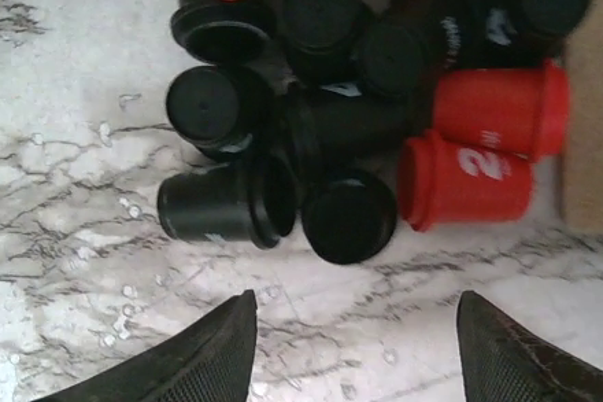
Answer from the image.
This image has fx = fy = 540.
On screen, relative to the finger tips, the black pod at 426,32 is higher.
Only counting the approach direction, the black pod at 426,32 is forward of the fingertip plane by 7.6 cm.
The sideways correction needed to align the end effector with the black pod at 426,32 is 2.5 cm right.
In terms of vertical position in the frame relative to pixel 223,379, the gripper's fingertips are further up.
